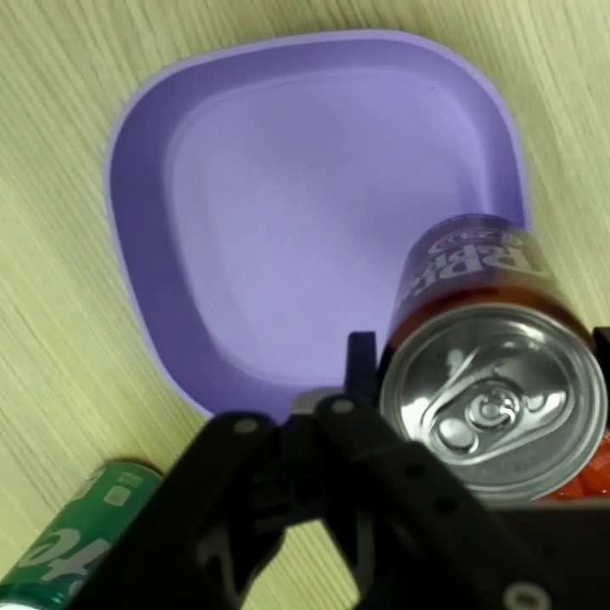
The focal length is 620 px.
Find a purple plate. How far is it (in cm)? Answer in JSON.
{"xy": [304, 145], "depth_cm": 28.3}
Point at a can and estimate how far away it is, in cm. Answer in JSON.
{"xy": [492, 395], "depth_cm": 14.7}
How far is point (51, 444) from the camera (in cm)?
36.6
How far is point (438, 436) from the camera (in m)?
0.151
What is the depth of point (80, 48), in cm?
27.9
